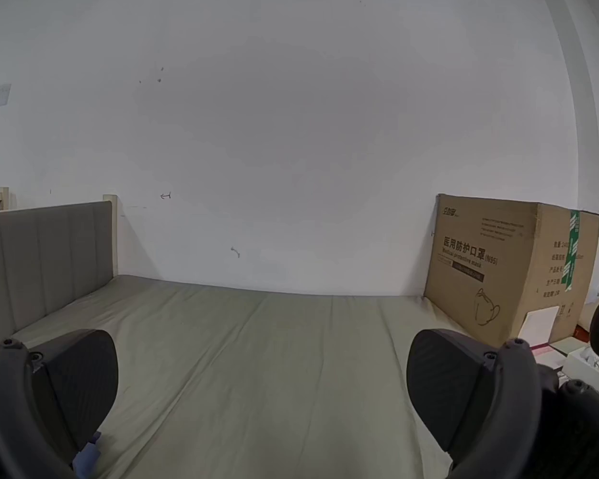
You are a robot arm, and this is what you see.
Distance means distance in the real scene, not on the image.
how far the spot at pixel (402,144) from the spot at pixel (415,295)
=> ~28 in
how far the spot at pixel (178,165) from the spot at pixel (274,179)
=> ~17 in
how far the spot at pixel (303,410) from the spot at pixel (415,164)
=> ~43 in
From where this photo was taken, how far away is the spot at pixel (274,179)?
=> ~44 in
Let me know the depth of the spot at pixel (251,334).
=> ~32 in
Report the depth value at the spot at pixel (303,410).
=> ~20 in
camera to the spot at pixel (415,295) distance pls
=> ~50 in
